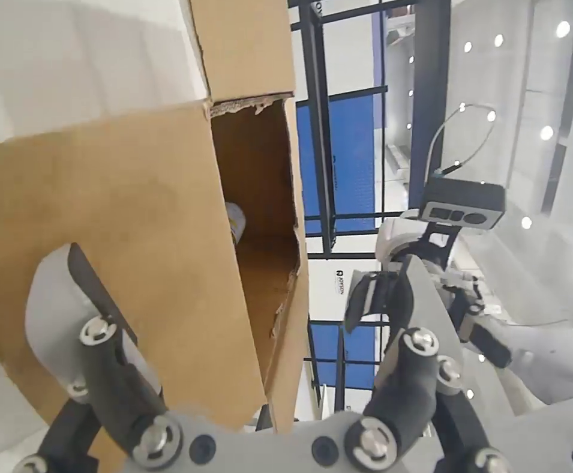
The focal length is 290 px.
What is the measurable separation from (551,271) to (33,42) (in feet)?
20.75

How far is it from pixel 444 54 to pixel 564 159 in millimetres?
5022

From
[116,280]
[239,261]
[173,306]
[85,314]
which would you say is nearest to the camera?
[85,314]

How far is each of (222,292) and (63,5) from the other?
281mm

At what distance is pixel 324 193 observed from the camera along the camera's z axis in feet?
3.20

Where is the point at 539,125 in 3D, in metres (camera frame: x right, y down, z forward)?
(3.796, -1.660, 4.378)

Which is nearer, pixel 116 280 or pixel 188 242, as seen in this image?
pixel 116 280

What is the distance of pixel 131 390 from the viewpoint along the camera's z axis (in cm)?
6.5

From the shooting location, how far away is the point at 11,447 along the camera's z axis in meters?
0.16

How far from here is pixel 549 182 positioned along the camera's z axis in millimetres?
4335

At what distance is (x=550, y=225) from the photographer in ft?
15.18

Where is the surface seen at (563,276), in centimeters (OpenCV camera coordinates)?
(431.7, 61.5, 449.6)

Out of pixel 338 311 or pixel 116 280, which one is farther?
pixel 338 311

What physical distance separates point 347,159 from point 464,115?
3.60 metres

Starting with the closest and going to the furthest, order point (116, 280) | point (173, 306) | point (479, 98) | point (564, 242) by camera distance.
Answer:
point (116, 280) < point (173, 306) < point (564, 242) < point (479, 98)

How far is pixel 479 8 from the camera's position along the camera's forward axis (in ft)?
14.55

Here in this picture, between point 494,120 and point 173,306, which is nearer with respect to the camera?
point 173,306

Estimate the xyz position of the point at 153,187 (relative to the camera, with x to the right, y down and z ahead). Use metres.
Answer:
(-0.059, -0.022, 0.124)

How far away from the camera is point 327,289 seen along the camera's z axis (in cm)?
386.4

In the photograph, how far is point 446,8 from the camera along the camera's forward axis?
69.3 centimetres

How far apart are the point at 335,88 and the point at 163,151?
3.05 m

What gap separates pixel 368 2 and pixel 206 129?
3115mm

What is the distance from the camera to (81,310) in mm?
79
